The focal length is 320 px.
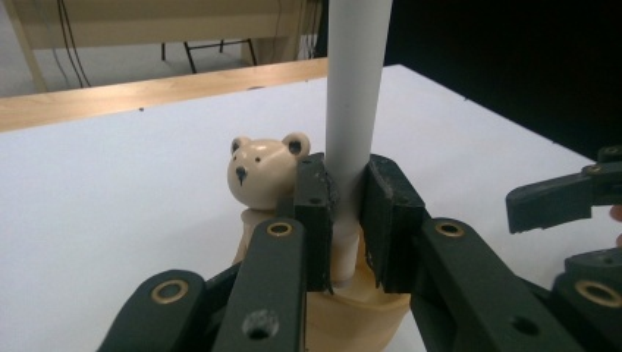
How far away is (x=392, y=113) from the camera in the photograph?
1.249 feet

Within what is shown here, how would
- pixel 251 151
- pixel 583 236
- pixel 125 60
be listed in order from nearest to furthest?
pixel 251 151 → pixel 583 236 → pixel 125 60

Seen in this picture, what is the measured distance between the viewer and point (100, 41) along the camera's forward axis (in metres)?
1.254

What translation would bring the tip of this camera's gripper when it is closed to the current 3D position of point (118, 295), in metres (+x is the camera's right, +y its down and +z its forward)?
(-0.110, 0.060, 0.053)

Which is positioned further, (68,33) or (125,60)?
(125,60)

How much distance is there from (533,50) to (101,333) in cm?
100.7

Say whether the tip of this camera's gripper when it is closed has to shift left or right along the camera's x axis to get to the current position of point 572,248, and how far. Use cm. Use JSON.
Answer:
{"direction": "right", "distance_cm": 19.7}

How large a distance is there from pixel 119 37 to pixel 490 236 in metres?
1.517

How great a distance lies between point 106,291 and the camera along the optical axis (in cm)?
16.5

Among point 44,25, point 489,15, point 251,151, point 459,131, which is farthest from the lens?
point 44,25

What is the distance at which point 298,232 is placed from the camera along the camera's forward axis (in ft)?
0.234

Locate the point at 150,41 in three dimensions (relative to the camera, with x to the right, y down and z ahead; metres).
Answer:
(-0.691, -0.579, 1.361)

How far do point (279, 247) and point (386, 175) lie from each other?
0.117ft

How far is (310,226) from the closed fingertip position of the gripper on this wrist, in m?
0.038

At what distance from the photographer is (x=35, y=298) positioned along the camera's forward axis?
0.513ft

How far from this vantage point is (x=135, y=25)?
4.242ft

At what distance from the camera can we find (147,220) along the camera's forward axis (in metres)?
0.203

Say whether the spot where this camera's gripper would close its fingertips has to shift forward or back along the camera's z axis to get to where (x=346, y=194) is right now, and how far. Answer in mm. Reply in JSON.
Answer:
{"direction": "back", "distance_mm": 17}

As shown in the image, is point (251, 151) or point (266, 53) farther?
point (266, 53)

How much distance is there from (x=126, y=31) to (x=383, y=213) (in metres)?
1.553

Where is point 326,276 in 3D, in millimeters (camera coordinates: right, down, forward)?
(4, 26, 82)

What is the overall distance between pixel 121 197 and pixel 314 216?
190 millimetres

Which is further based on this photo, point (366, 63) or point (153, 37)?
point (153, 37)

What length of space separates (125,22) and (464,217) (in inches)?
58.42

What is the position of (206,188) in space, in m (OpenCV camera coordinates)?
(-0.077, 0.009, 0.234)

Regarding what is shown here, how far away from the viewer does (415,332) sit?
175mm

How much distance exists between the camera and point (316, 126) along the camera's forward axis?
1.075 ft
